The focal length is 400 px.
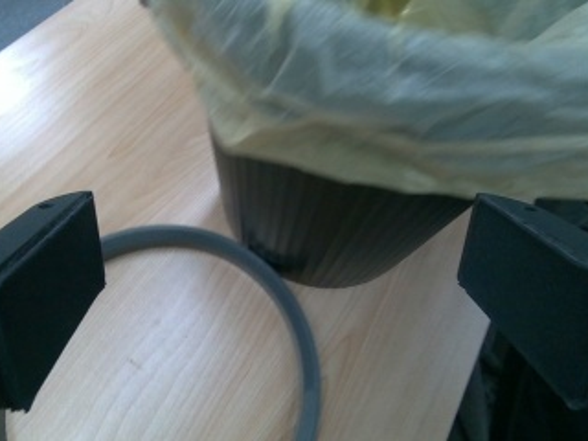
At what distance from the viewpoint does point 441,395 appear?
330 mm

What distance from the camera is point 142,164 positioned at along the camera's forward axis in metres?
0.394

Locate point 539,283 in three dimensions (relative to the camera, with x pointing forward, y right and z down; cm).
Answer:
(7.5, 4.4, 1.1)

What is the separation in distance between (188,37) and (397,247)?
177mm

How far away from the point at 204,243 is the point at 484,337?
0.845ft

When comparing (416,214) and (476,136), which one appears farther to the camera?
(416,214)

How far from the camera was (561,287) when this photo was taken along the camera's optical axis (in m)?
0.071

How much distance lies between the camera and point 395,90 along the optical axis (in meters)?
0.111

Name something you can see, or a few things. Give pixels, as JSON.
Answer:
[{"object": "ring", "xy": [287, 307]}]

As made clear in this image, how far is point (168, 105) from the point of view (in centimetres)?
43.3

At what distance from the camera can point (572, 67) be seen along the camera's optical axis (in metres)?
0.111

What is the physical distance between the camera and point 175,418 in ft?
0.971

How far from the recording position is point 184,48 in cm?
14.3

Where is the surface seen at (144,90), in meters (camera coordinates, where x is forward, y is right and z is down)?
(0.439, -0.170, -0.147)

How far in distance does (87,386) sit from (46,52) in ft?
1.274

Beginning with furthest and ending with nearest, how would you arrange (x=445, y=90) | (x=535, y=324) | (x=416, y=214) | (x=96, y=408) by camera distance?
(x=96, y=408) > (x=416, y=214) > (x=445, y=90) > (x=535, y=324)

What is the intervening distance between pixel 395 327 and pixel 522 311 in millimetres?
283

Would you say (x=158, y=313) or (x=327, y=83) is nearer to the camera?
(x=327, y=83)
